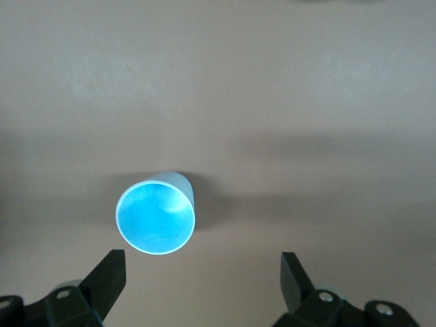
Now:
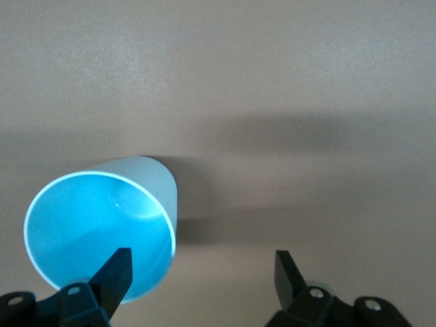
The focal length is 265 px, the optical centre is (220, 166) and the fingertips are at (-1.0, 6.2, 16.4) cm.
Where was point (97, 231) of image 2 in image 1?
[137, 221]
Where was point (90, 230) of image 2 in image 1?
[133, 220]
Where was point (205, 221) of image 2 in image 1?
[218, 212]
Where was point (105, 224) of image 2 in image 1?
[144, 215]
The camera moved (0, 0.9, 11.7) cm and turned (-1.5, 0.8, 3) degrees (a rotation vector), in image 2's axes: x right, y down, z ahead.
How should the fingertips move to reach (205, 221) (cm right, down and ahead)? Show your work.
Same point in image 1: (218, 212)
Lens distortion: small, but there's too little parallax to triangulate reliably
Depth ≈ 22.4 cm
Right of the camera = (x − centre x) × depth ÷ focal length = (205 − 220) × 22.4 ÷ 265 = -1.3 cm
Down from the camera = (y − centre y) × depth ÷ focal length = (221 − 166) × 22.4 ÷ 265 = 4.6 cm
Offset = (right, down, depth) − fingertips = (-1.3, 4.6, 22.4) − (-1.0, 6.2, 16.4) = (-0.3, -1.6, 6.0) cm
Would the fingertips close on that exact spot? no
